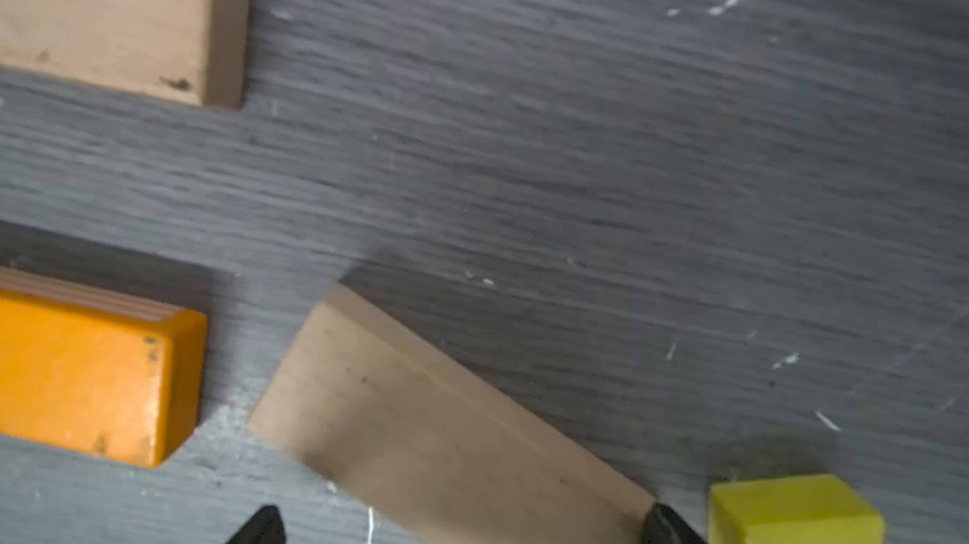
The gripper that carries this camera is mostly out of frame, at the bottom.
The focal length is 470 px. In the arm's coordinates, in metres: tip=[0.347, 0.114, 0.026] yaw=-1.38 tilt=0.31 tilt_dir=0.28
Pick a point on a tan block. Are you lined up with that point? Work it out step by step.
Tan block: at (450, 461)
Where the gripper would land: (479, 523)
Offset right in the picture ≈ -0.007 m
Offset up in the picture ≈ 0.013 m
Picture right, in the arm's axes = (cos(yaw), sin(yaw)) = (cos(-1.38), sin(-1.38)) = (0.190, -0.982)
Picture up, in the arm's axes = (-sin(yaw), cos(yaw)) = (0.982, 0.190)
Move = offset right × picture right + offset up × picture up = -0.007 × (0.190, -0.982) + 0.013 × (0.982, 0.190) = (0.011, 0.009) m
Goal = tip + move = (0.347, 0.114) + (0.011, 0.009) = (0.358, 0.123) m
Distance to move = √(0.011² + 0.009²) = 0.014 m
Lined up (within 0.02 m)? 0.014 < 0.02, so yes
